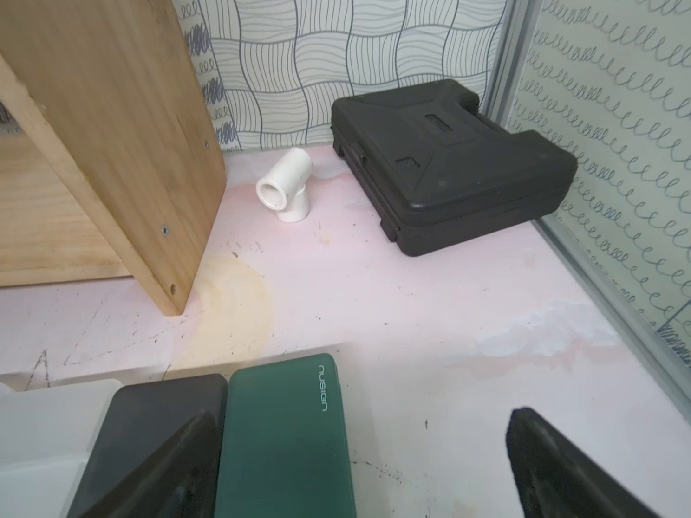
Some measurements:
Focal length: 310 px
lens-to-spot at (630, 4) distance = 26.7 cm.
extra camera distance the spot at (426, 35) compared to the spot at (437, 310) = 14.7 cm.
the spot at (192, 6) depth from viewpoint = 36.0 cm.
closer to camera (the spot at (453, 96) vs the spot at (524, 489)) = The spot at (524, 489).
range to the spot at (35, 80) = 14.9 cm.
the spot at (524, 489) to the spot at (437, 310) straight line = 18.3 cm.
